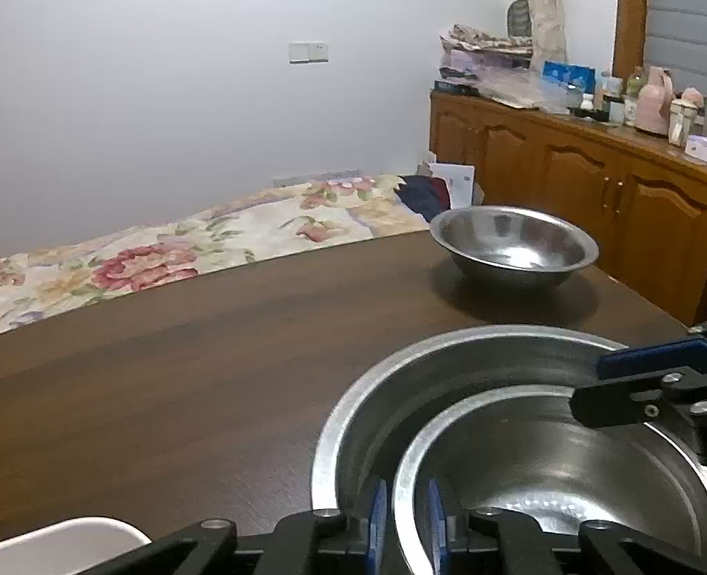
Please report the distance between the lens and pixel (x=183, y=199).
=> I'd estimate 2.06 metres.
Work out how far pixel (x=639, y=220) is from the camera's viewpoint.
=> Maybe 1.29 metres.
Find the real distance, not the image one, between pixel (x=525, y=182) and pixel (x=325, y=230).
=> ~0.90 metres
